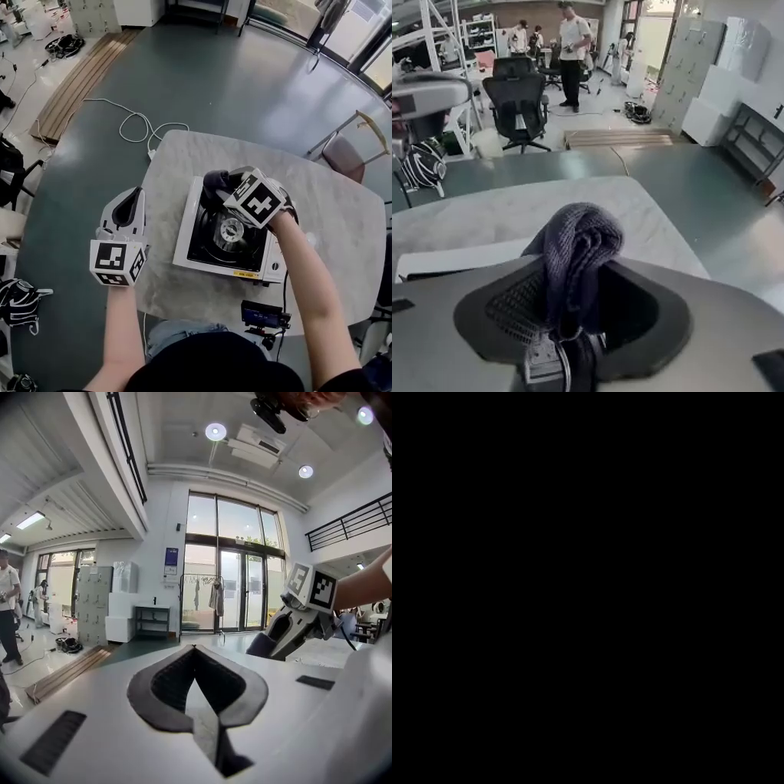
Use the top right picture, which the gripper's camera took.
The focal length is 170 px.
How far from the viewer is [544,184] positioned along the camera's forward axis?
0.357m

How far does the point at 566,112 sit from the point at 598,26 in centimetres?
448.5

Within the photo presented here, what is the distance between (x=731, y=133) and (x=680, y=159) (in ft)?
3.046

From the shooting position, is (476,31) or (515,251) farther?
(476,31)

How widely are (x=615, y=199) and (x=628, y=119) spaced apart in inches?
107.18

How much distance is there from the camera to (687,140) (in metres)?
2.164

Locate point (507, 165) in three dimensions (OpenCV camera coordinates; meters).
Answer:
(-0.710, -0.260, 1.371)

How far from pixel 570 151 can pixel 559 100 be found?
2060mm

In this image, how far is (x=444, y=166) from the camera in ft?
3.654

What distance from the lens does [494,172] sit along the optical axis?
1.309 meters

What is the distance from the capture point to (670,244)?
0.993 ft

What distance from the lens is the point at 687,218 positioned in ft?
4.140

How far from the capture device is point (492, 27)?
318.0cm

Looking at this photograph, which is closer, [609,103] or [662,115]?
[662,115]

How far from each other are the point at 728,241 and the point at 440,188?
90.23 inches

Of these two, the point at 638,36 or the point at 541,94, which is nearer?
the point at 541,94

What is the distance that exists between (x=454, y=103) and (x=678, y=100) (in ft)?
9.228

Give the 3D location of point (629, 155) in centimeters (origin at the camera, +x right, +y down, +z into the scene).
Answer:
(42.6, -40.5, 165.3)

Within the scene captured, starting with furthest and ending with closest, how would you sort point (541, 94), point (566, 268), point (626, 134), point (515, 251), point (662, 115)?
point (662, 115)
point (626, 134)
point (541, 94)
point (515, 251)
point (566, 268)

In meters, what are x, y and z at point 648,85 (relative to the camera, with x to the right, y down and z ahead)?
(1.302, -2.264, 2.978)

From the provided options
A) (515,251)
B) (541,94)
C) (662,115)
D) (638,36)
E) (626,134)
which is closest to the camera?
(515,251)

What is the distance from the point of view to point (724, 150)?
1910 mm

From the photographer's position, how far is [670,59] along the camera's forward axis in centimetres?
195.6
